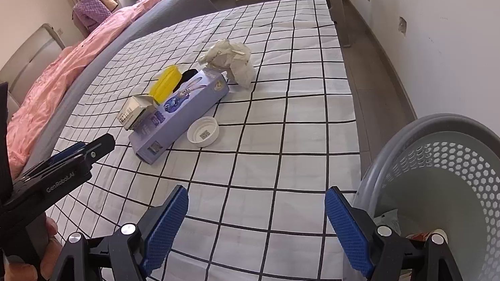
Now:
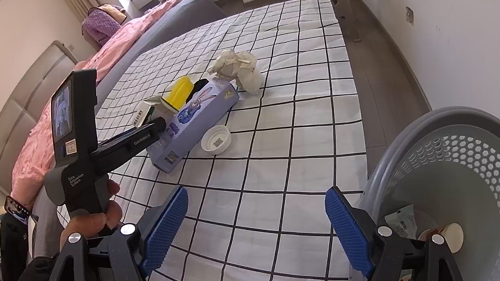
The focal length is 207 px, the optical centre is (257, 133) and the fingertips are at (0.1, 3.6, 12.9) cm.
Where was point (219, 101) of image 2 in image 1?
[209, 92]
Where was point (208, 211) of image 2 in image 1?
[192, 206]
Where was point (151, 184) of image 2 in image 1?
[132, 175]
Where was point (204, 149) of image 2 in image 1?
[190, 140]
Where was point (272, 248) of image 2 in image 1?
[261, 248]
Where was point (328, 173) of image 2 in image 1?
[321, 171]
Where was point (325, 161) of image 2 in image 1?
[317, 159]
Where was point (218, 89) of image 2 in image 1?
[209, 79]
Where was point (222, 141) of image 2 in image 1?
[209, 134]
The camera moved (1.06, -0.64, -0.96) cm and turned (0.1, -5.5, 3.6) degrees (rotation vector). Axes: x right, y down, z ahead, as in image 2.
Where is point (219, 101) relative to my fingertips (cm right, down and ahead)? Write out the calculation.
Same point in image 1: (209, 92)
Lens distortion: small
With the camera's turn undone = (209, 92) rotated by (-0.1, 5.5, -3.6) degrees = (227, 96)
Shift in x = 227 - 219 = 8 px, too small to triangulate
Depth ~ 27.4 cm
Right of the camera = (x - centre x) * depth / focal length = (219 - 257) * 27.4 / 207 = -5.0 cm
Down from the camera = (y - centre y) * depth / focal length = (101 - 133) * 27.4 / 207 = -4.2 cm
From the fingertips = (right, down, depth) - fingertips = (-5.0, -4.2, 27.4) - (0.1, 3.6, 12.9) = (-5.1, -7.8, 14.5) cm
Would closing now pinch that exact spot? no
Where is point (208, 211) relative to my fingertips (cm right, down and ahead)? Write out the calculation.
Same point in image 1: (192, 206)
Lens distortion: too large to triangulate
Depth ~ 20.9 cm
Right of the camera ~ -5.3 cm
Down from the camera ~ 8.5 cm
From the fingertips = (right, down, depth) - fingertips = (-5.3, 8.5, 20.9) - (0.1, 3.6, 12.9) = (-5.4, 4.9, 8.0) cm
Would closing now pinch that exact spot? no
